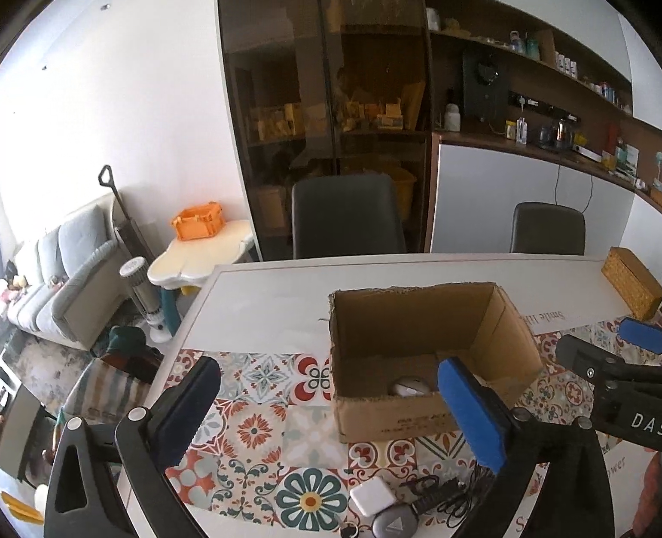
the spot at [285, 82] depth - 89.0 centimeters
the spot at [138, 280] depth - 121.5 centimeters
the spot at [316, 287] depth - 58.1 centimeters
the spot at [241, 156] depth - 105.0 centimeters
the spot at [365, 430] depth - 25.8 centimeters
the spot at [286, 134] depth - 104.5 centimeters
